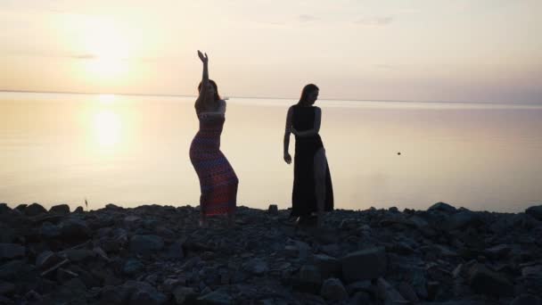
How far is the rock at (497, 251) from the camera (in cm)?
767.6
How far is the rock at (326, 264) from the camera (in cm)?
677.0
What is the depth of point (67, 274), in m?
6.63
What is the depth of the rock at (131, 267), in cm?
697.3
